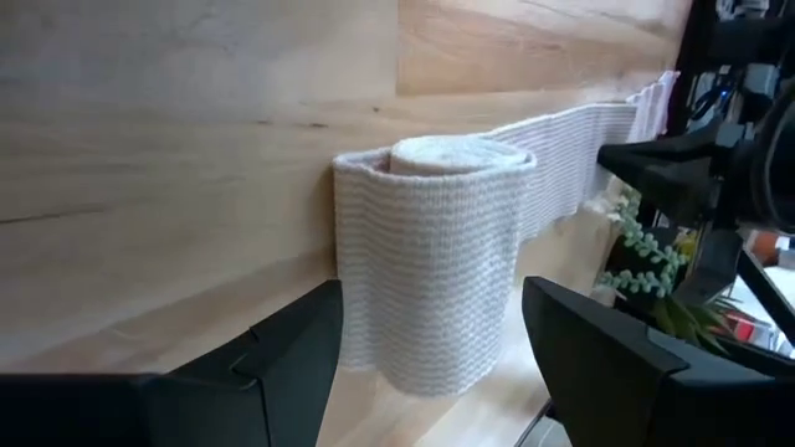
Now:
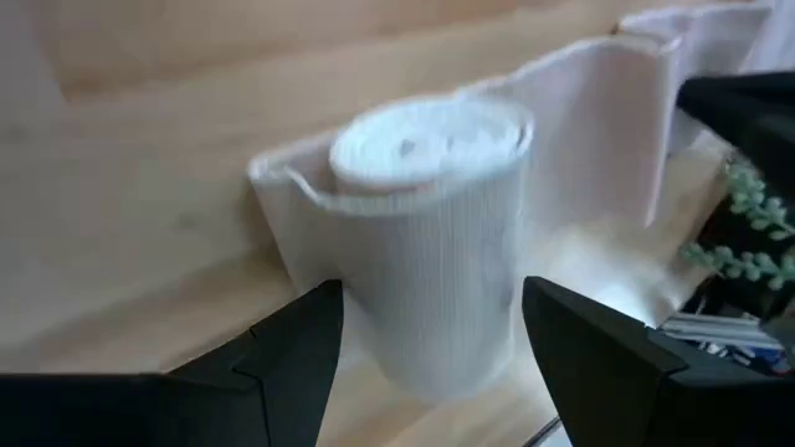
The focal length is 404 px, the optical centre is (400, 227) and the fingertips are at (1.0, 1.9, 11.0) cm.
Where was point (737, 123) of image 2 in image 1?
[633, 171]
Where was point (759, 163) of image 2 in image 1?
[647, 197]
